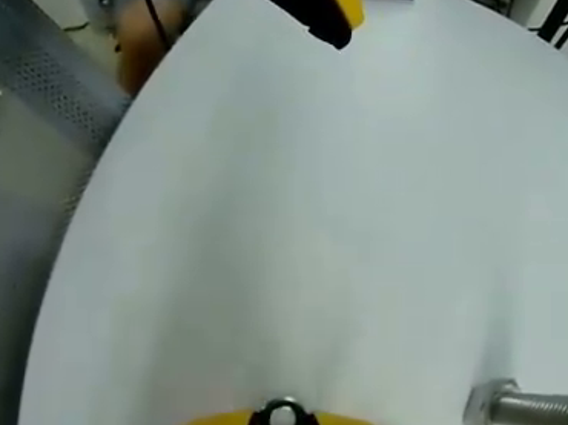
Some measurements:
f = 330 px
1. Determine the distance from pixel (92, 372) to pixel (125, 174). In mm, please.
100 mm
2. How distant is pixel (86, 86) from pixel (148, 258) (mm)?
112 mm
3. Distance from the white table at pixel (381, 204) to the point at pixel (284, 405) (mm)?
100 mm
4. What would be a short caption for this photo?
Wrist camera view over a white table
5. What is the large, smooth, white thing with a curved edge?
It is a tabletop.
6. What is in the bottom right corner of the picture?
It is a silver metal bolt with a threaded shaft.
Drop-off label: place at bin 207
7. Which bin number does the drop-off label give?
The label gives bin 207.
